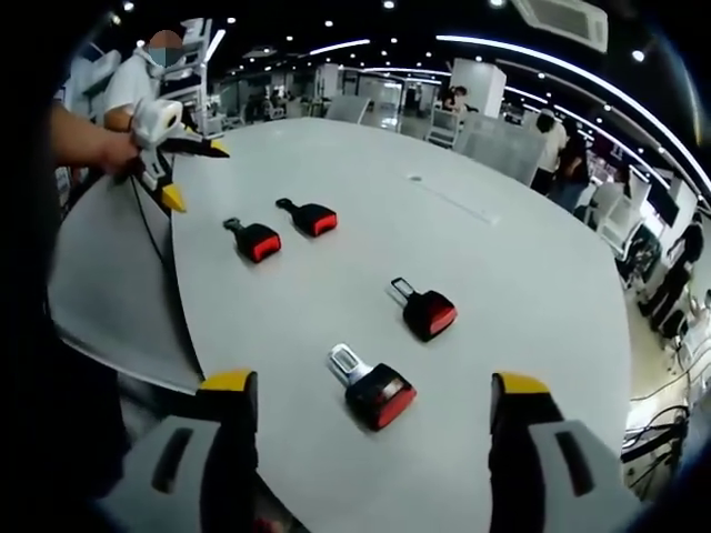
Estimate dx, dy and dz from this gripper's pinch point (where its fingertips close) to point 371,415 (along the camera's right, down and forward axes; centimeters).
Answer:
(0.3, 5.6, 4.0)

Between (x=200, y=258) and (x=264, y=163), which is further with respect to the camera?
(x=264, y=163)

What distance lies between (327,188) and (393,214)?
0.176 m

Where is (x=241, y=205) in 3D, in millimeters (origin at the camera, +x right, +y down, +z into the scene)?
(-255, -138, 433)

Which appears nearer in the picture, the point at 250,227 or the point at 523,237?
the point at 250,227

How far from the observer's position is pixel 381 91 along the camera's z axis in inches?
189.24

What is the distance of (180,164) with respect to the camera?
0.701 m

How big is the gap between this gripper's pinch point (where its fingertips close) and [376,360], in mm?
108

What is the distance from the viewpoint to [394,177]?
1.997 ft

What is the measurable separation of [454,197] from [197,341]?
61.7 cm

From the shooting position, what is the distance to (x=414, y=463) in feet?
0.500

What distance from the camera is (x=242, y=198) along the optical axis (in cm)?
46.1

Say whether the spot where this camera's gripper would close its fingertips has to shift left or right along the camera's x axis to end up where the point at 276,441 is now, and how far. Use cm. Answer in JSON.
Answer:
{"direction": "left", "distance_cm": 8.1}

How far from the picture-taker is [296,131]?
3.590 feet

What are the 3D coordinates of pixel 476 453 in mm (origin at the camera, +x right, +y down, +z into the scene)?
(109, 176, 155)

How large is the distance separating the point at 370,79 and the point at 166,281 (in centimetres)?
671.0

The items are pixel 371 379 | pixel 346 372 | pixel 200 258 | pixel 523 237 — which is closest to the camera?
pixel 371 379

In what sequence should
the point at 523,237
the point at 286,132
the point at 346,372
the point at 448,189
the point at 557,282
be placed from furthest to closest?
1. the point at 286,132
2. the point at 448,189
3. the point at 523,237
4. the point at 557,282
5. the point at 346,372

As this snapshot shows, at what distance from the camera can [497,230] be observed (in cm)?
46.2

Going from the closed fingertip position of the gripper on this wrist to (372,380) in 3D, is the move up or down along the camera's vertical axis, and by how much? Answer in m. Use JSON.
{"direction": "down", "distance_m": 0.031}

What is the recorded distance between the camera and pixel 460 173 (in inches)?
29.08

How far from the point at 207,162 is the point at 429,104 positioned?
5.844 m

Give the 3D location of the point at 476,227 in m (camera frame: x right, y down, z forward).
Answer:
(0.241, -0.095, 0.456)

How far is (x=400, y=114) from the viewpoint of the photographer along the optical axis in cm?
520.7

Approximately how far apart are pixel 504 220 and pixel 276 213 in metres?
0.531

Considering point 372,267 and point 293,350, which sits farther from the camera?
point 372,267

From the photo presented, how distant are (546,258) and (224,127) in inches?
237.38
